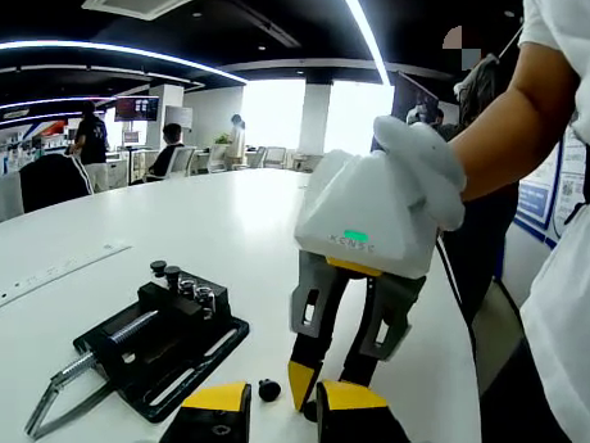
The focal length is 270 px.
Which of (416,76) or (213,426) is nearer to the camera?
(213,426)

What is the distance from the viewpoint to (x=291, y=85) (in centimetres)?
548.6

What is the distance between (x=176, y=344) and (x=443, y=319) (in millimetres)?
340

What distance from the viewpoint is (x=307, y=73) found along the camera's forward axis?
525.5 cm

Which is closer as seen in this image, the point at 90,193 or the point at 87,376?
the point at 87,376

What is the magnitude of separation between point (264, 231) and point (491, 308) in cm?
220.4

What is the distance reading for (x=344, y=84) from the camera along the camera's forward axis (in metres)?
4.984

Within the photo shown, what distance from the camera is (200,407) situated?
0.239 ft

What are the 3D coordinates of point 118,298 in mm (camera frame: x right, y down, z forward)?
(-228, 91, 284)

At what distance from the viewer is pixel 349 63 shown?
14.326ft

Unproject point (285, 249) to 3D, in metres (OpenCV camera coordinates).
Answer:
(-0.018, 0.053, 0.508)

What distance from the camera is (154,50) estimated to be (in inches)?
147.96

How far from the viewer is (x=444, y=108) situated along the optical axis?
13.595 feet

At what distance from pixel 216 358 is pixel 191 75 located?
7001mm

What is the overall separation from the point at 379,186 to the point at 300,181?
4.643 ft

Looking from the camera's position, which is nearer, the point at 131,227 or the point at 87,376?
the point at 87,376

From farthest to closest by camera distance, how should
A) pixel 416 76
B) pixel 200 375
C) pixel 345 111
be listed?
pixel 345 111 > pixel 416 76 > pixel 200 375

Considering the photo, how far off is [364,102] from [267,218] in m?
5.028

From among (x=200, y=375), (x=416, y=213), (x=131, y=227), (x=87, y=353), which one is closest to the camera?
(x=416, y=213)

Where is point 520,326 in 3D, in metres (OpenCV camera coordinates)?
(1.859, 0.772, 1.509)

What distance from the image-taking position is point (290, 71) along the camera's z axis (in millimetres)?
5335

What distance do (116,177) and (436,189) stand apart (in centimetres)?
344.7

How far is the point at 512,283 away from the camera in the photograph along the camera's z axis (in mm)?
1938
